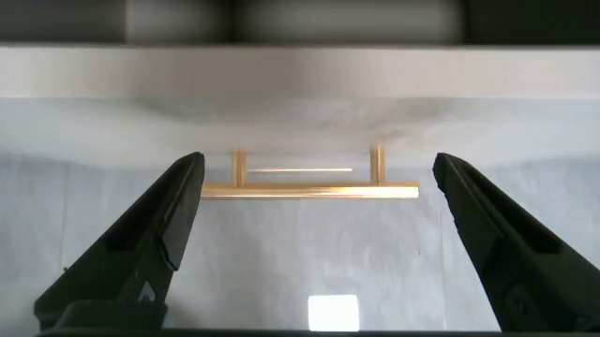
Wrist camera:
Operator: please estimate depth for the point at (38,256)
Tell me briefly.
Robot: Depth: 66 centimetres.
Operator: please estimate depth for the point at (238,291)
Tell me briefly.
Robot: Depth: 64 centimetres.
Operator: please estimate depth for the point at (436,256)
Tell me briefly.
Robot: Depth: 63 centimetres.
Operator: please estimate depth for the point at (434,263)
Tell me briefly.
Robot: Depth: 63 centimetres.
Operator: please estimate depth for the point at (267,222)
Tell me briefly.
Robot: Depth: 63 centimetres.
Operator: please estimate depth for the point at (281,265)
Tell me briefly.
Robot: Depth: 66 centimetres.
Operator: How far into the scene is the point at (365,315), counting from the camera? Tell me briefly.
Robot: About 62 centimetres from the camera.
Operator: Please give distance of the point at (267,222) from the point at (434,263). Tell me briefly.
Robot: About 36 centimetres.
